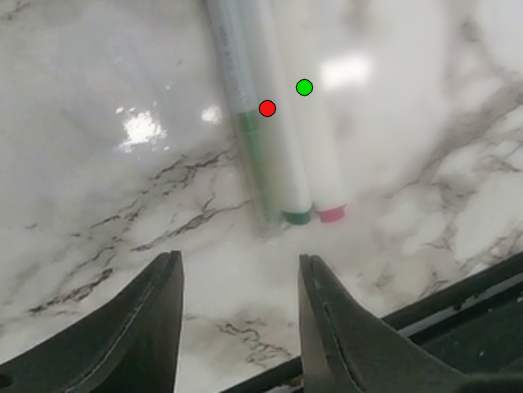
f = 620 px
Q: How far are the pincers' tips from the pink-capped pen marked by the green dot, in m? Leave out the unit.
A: 0.093
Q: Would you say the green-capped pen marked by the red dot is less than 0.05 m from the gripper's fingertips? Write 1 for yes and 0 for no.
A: 0
